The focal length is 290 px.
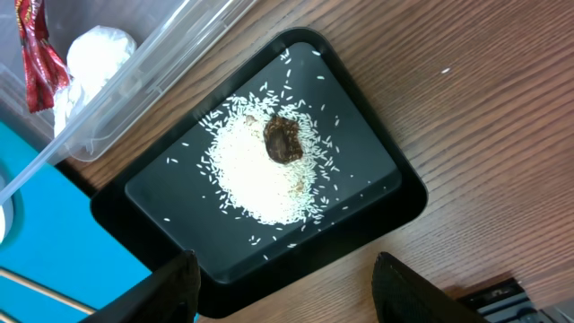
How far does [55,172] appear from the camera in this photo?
313mm

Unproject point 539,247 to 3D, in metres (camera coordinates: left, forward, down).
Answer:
(-0.260, 0.294, 0.088)

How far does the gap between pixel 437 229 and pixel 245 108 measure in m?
0.228

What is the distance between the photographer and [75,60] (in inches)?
8.92

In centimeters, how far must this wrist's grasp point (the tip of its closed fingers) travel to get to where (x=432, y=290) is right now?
4.5

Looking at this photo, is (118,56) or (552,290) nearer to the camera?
(118,56)

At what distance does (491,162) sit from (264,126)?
0.691ft

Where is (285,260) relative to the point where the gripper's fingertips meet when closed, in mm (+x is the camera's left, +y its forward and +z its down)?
(-1, 223, 75)

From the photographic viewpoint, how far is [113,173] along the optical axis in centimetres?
30.9

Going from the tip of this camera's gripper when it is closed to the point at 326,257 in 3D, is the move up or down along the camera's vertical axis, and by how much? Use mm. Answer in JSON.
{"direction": "down", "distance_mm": 61}

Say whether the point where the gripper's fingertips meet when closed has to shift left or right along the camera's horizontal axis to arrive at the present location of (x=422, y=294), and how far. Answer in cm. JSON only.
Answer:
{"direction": "right", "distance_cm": 3.1}

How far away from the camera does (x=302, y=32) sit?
23.3cm

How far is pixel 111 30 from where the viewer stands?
22.6cm

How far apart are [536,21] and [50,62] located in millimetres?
391

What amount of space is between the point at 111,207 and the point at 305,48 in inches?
9.68

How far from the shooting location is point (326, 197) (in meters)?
0.291

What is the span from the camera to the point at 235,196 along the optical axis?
0.301m

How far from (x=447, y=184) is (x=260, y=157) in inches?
7.13

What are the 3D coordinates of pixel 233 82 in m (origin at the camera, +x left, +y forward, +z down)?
(0.045, 0.256, -0.069)

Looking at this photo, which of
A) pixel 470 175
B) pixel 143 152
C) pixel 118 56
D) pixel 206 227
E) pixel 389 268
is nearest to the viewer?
pixel 389 268

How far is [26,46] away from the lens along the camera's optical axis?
8.89 inches

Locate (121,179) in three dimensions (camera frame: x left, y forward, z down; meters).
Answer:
(0.168, 0.299, 0.020)

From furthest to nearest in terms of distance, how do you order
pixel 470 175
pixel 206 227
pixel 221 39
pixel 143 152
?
pixel 206 227 → pixel 143 152 → pixel 470 175 → pixel 221 39

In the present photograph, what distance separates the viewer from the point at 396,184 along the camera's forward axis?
0.279 meters

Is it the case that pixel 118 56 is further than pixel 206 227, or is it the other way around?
pixel 206 227

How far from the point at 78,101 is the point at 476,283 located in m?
0.432

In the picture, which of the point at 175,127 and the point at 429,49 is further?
the point at 175,127
